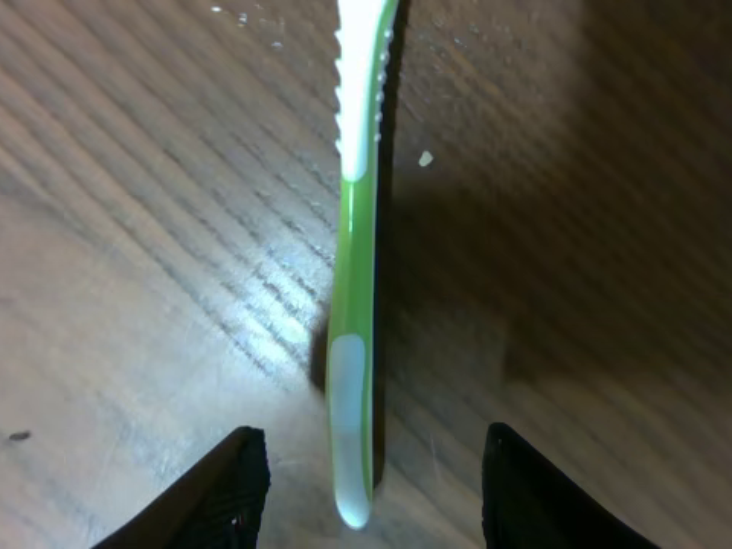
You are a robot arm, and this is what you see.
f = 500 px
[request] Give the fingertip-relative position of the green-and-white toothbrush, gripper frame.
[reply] 0.1 centimetres to the right; 7.2 centimetres up; 3.0 centimetres forward.
